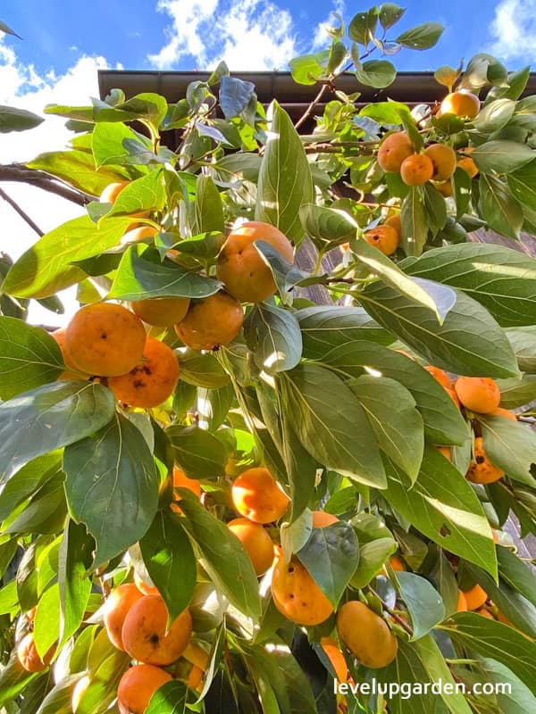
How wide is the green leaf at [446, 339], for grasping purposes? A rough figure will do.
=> about 58 mm
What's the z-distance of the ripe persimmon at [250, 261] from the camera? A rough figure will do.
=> about 605 mm
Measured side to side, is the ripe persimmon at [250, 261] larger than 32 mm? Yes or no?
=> yes
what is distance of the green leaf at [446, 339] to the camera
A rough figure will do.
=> about 605 mm
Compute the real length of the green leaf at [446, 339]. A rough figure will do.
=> about 131 mm
